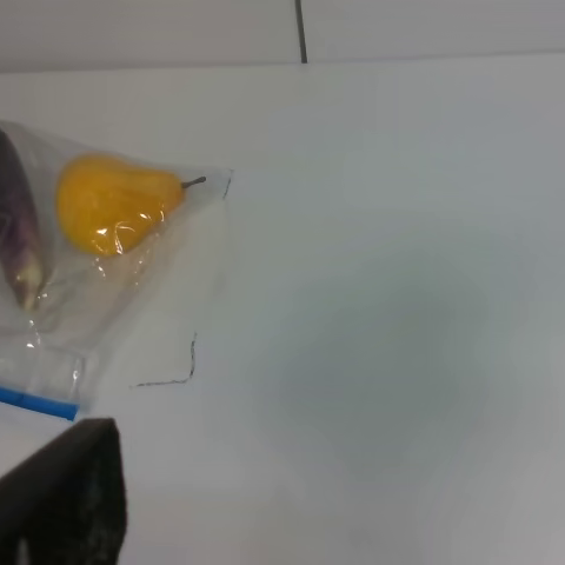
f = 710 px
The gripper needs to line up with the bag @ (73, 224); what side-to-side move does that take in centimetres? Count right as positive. -17.9
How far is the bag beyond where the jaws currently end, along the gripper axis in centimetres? 38.3
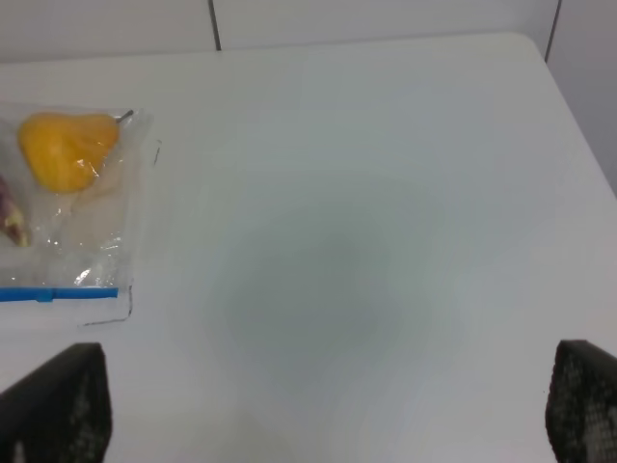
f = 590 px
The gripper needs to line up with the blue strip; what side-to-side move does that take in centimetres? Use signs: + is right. -21.1
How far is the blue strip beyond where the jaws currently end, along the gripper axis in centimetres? 28.6
